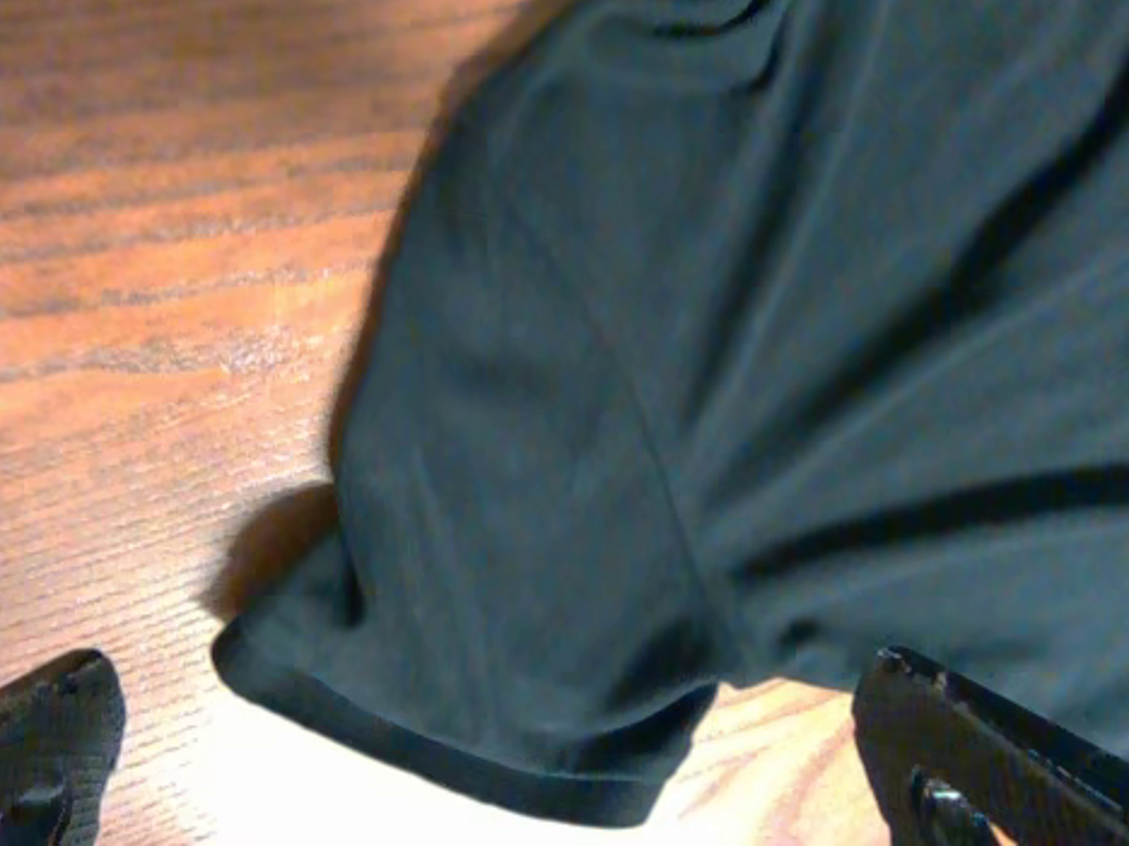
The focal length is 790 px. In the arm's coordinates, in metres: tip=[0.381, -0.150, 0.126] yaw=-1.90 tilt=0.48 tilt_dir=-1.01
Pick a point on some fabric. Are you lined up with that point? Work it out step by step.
Fabric: pixel (806, 408)
Spot straight below the gripper: (348, 495)
Error right in the image: about 0.154 m
Error up in the image: about 0.021 m
Image right, in the arm's axes = (cos(yaw), sin(yaw)) = (cos(-1.90), sin(-1.90)) = (-0.323, -0.946)
Image up, in the arm's axes = (-sin(yaw), cos(yaw)) = (0.946, -0.323)
Move = error right * image right + error up * image up = 0.154 * (-0.323, -0.946) + 0.021 * (0.946, -0.323) = (-0.030, -0.152) m
New position = tip + move = (0.381, -0.150) + (-0.030, -0.152) = (0.351, -0.302) m
Length of the move = sqrt((-0.030)^2 + (-0.152)^2) = 0.155 m
Lined up (within 0.02 m)? 0.155 >= 0.02, so no
